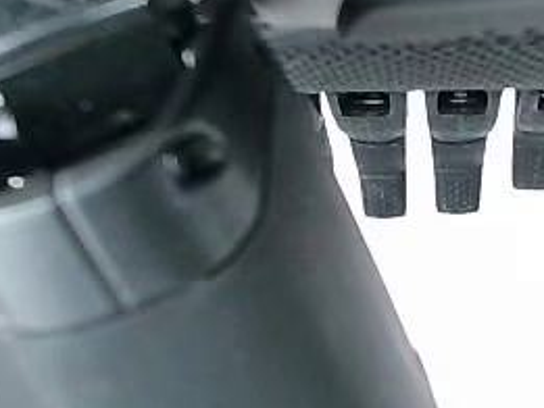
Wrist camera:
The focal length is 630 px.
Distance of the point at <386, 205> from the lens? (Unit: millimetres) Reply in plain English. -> 160 mm, roughly.
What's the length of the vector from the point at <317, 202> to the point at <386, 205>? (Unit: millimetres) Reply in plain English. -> Roughly 103 mm in a straight line.
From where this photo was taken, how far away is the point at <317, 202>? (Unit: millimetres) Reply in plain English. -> About 60 mm.
